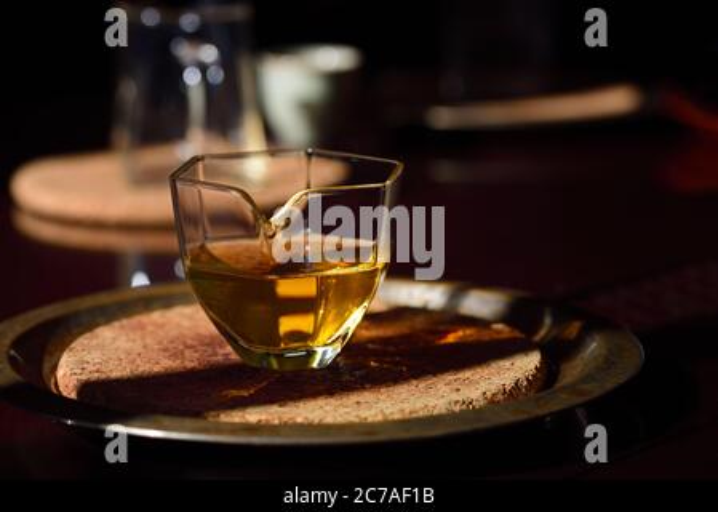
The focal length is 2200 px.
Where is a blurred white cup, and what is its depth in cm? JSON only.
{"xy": [307, 92], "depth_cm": 132.3}
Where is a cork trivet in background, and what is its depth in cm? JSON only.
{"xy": [128, 199], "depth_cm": 111.3}
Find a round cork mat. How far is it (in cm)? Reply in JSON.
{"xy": [325, 396], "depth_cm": 68.1}
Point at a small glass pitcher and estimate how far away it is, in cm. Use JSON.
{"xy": [285, 248], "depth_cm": 71.6}
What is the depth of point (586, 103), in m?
1.450
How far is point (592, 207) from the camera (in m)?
1.129
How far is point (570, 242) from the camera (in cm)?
103.5
